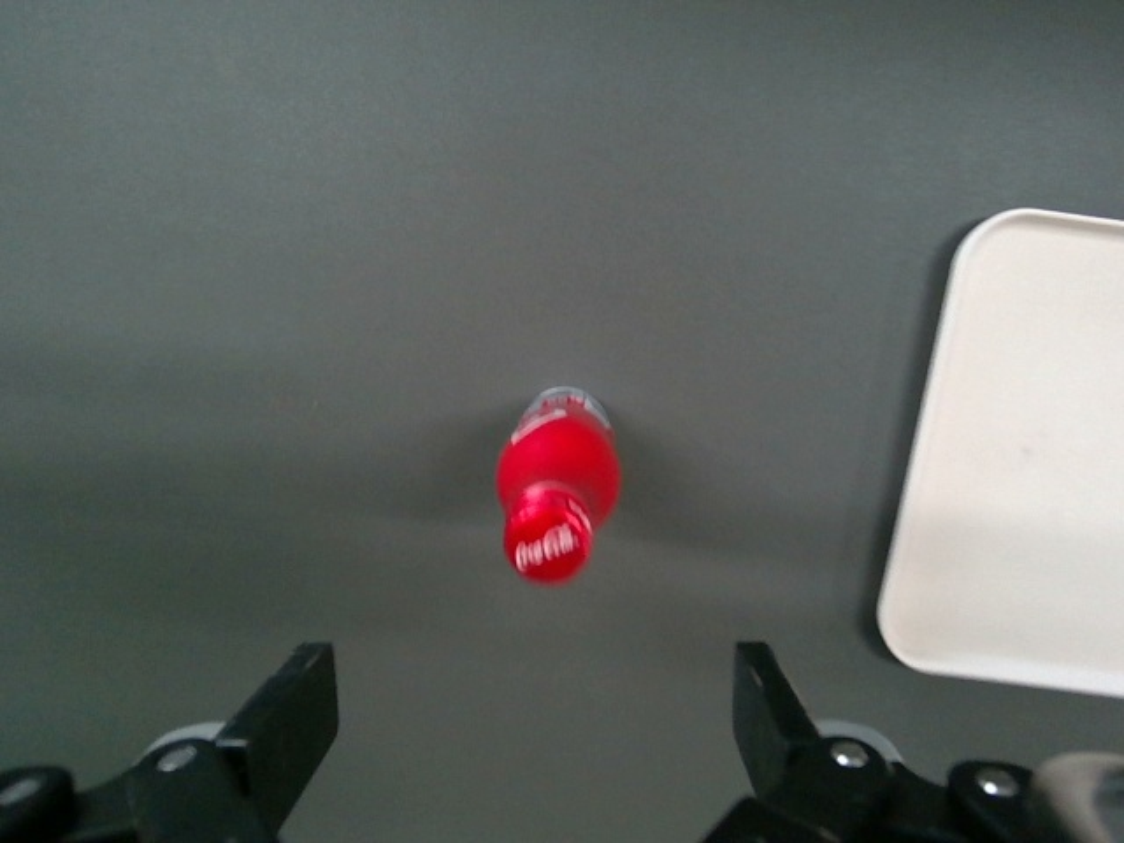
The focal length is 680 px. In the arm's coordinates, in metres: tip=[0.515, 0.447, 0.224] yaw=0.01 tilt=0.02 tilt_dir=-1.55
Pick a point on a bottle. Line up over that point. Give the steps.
Bottle: pixel (559, 469)
Going straight down, the gripper lands at: (541, 552)
Offset right in the picture ~ 0.005 m
Offset up in the picture ~ 0.019 m
Picture right, in the arm's axes = (cos(yaw), sin(yaw)) = (cos(0.01), sin(0.01)) = (1.000, 0.010)
Picture up, in the arm's axes = (-sin(yaw), cos(yaw)) = (-0.010, 1.000)
Move = offset right * picture right + offset up * picture up = 0.005 * (1.000, 0.010) + 0.019 * (-0.010, 1.000) = (0.005, 0.019) m
Goal = tip + move = (0.515, 0.447) + (0.005, 0.019) = (0.520, 0.466) m
Distance to move = sqrt(0.005**2 + 0.019**2) = 0.01965 m
Lined up before moving (within 0.02 m)? 0.01965 < 0.02, so yes
